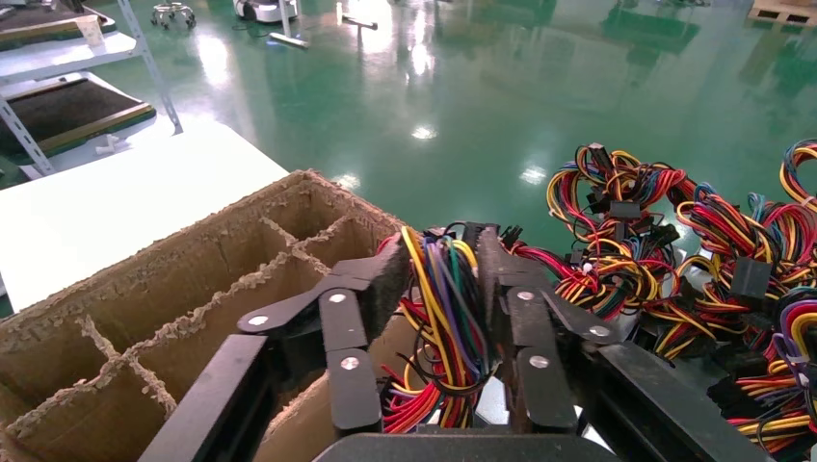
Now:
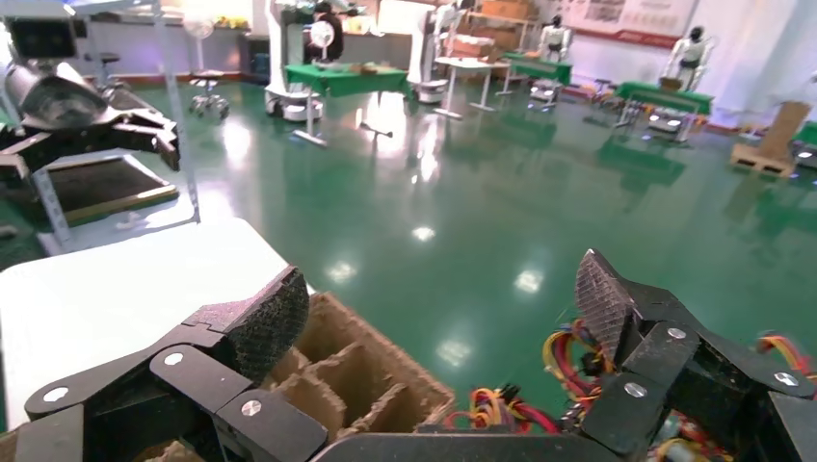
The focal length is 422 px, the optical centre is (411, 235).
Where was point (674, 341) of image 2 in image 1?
on the gripper
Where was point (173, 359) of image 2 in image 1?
on the gripper
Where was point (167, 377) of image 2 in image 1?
on the gripper
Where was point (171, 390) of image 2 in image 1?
on the gripper
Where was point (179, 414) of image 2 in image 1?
on the gripper
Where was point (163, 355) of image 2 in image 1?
on the gripper
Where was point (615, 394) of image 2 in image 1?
on the gripper
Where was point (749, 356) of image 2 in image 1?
on the gripper
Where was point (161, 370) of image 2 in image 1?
on the gripper
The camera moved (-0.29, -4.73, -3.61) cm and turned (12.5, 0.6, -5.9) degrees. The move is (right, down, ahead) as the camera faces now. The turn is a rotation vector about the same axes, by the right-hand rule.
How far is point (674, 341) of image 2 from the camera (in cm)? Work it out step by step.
Match in image 1: it moves with the camera, so can't triangulate
Depth by eye ≈ 9.5 cm
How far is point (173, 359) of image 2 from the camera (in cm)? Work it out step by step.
Match in image 1: it moves with the camera, so can't triangulate
Depth by eye ≈ 8.9 cm
